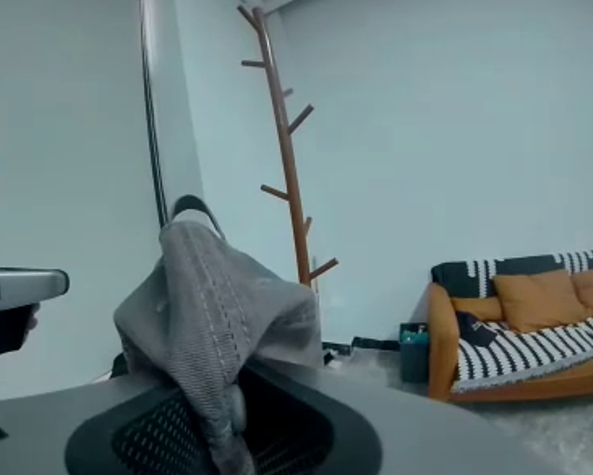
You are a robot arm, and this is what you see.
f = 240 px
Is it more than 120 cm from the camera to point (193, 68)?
no
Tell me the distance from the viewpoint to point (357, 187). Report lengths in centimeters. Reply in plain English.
Along the camera's viewing axis, point (357, 187) is 158 cm out.
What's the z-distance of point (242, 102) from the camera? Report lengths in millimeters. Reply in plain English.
The depth of point (242, 102) is 1146 mm.
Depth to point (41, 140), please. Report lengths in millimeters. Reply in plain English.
Seen from the camera, point (41, 140) lies at a depth of 484 mm.
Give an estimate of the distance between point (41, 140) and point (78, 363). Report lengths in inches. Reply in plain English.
distance from point (41, 140) to point (78, 363) is roughly 31 in
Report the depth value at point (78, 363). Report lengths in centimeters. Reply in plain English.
In this image, the depth of point (78, 363) is roughly 58 cm.
